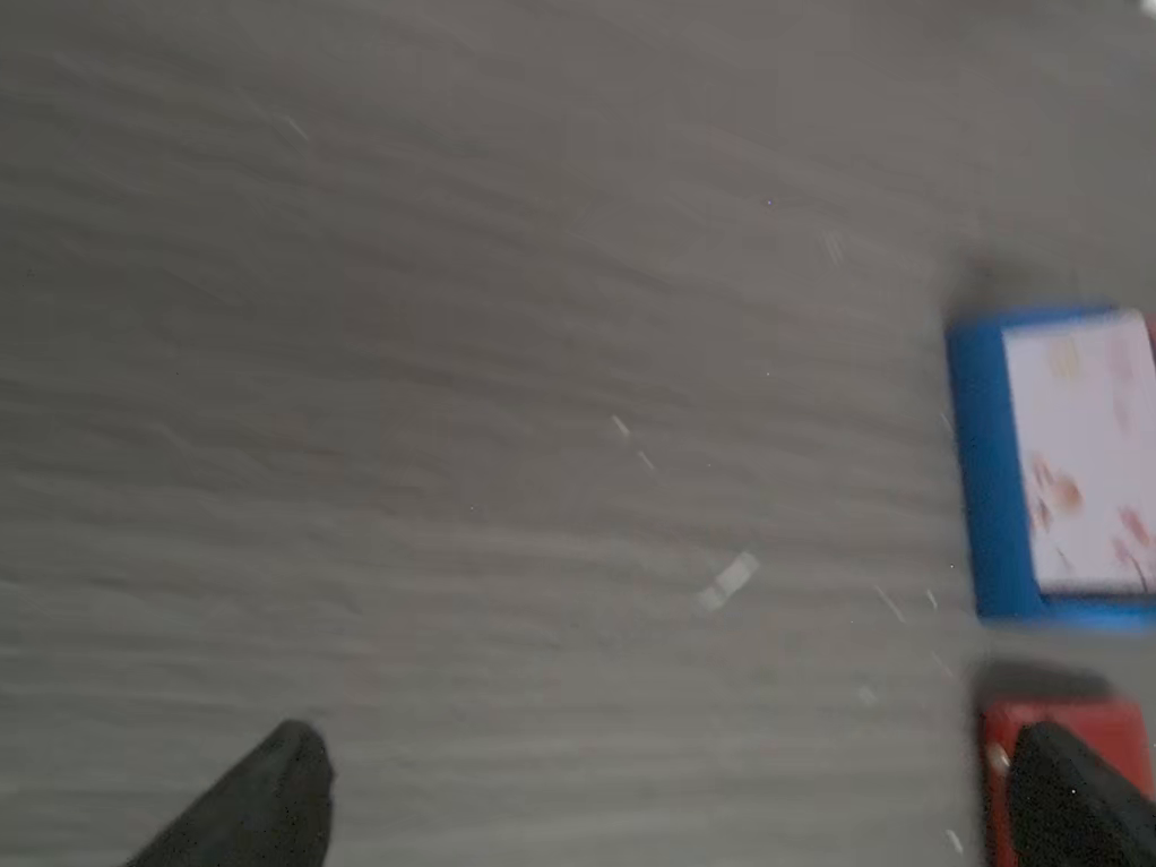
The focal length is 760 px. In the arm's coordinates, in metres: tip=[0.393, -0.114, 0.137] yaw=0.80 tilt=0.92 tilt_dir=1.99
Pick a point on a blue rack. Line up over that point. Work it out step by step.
Blue rack: pixel (988, 465)
Where the gripper would land: (442, 717)
Gap right in the picture ≈ 0.191 m
Gap up in the picture ≈ 0.073 m
Picture right, in the arm's axes = (cos(yaw), sin(yaw)) = (cos(0.80), sin(0.80)) = (0.697, 0.717)
Picture up, in the arm's axes = (-sin(yaw), cos(yaw)) = (-0.717, 0.697)
Move = gap right * picture right + gap up * picture up = 0.191 * (0.697, 0.717) + 0.073 * (-0.717, 0.697) = (0.081, 0.188) m
Goal = tip + move = (0.393, -0.114) + (0.081, 0.188) = (0.474, 0.074) m
Distance to move = sqrt(0.081^2 + 0.188^2) = 0.205 m
Lined up to begin with (within 0.02 m)? 0.205 >= 0.02, so no
